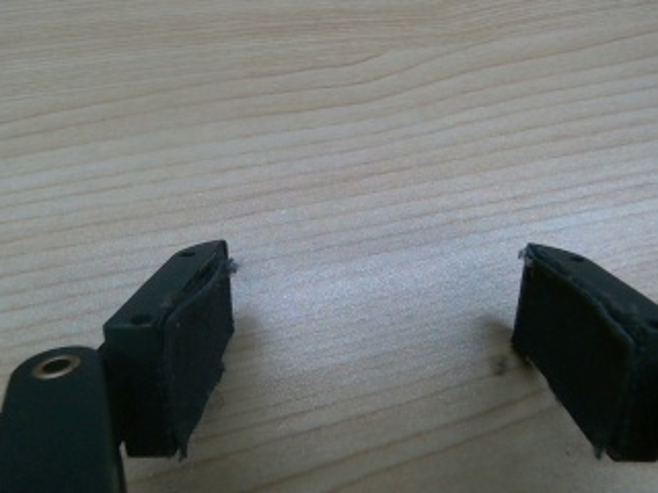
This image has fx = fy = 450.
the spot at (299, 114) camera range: 6 inches
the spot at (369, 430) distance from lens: 4 inches
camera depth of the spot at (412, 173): 5 inches
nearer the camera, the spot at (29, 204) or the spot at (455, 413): the spot at (455, 413)
